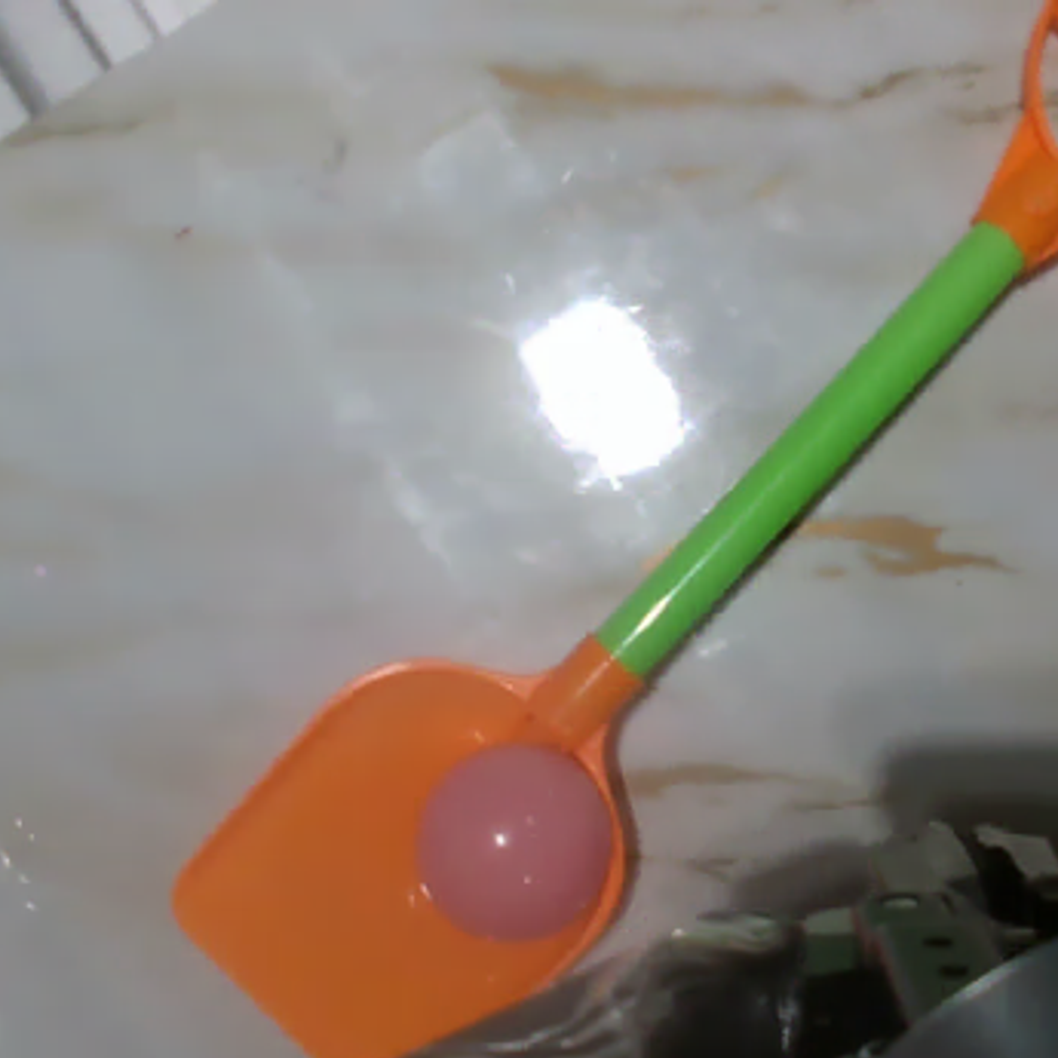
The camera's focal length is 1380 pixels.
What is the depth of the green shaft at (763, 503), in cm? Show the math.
Real span ≈ 16.5 cm
Edge pixels: (617, 660), (1008, 241)
Apparent span = √((1008 − 617)² + (660 − 241)²) = 573 px
Distance from the camera = focal length × real span / apparent span = 1380 × 16.5 / 573 = 39.7 cm
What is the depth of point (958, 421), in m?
0.42
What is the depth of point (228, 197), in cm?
42.4
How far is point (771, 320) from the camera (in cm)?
42.4
